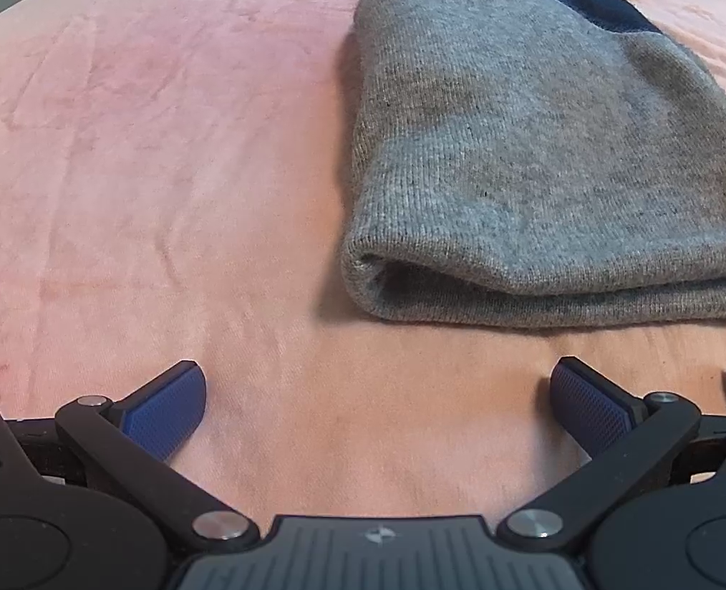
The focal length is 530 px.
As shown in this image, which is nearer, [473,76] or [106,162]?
[473,76]

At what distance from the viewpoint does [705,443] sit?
8.2cm

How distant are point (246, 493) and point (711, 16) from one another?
0.586 metres

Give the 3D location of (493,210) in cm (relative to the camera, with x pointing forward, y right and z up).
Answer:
(17.3, 4.3, 2.7)

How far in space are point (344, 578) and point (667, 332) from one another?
0.495ft

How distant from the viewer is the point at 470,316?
0.543ft

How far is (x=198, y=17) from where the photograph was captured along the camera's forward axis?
39.2 cm

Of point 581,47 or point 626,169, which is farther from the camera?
point 581,47

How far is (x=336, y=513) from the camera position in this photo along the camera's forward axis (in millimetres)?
131

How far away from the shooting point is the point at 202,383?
0.487ft

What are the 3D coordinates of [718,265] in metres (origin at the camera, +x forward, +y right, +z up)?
(0.153, 0.120, 0.007)

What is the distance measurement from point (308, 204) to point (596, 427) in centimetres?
14.2

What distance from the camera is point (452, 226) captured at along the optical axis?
15.6cm

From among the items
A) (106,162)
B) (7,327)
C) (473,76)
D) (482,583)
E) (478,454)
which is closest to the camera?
(482,583)

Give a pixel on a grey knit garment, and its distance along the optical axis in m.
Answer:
[566,163], 0.196 m

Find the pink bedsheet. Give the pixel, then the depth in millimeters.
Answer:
(101, 163), 242 millimeters

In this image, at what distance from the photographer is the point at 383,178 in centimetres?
17.0

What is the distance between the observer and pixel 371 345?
0.545ft

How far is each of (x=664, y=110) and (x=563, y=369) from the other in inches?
5.87
